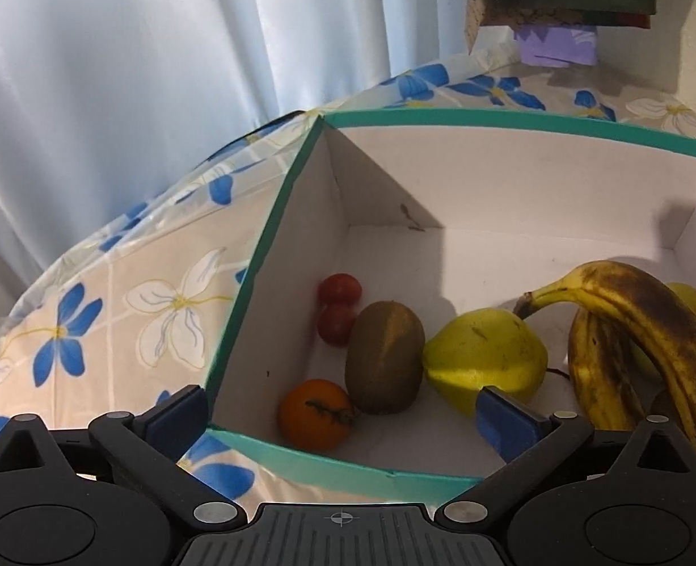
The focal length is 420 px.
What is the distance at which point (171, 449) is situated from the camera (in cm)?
10.7

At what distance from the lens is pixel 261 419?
8.21 inches

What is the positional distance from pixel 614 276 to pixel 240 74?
0.417 m

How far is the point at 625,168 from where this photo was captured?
9.17 inches

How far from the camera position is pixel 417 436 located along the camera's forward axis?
0.235 meters

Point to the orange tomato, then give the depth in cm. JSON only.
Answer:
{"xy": [315, 414], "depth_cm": 21.6}

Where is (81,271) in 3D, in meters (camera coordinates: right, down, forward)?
(-0.276, -0.013, 0.379)

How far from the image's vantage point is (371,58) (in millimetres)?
480

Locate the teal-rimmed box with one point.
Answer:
[248, 264]

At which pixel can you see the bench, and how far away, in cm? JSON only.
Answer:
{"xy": [123, 309], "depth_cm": 33.9}

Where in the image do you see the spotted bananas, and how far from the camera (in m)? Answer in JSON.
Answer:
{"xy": [667, 343], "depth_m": 0.164}

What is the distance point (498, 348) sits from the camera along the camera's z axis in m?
0.200

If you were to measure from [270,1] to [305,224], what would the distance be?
29.5 cm

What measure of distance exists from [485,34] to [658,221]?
1.039 ft

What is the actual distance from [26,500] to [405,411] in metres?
0.218

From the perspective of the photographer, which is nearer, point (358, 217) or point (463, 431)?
point (463, 431)

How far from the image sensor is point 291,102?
0.484 meters

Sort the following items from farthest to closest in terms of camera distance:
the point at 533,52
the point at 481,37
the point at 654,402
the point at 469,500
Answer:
the point at 481,37, the point at 533,52, the point at 654,402, the point at 469,500

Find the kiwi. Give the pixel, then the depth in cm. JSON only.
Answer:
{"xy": [384, 360], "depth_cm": 22.8}

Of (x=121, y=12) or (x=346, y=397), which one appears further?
(x=121, y=12)

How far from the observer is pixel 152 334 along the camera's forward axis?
1.041ft

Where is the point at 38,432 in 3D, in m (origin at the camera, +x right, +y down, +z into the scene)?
(-0.071, 0.034, 0.074)
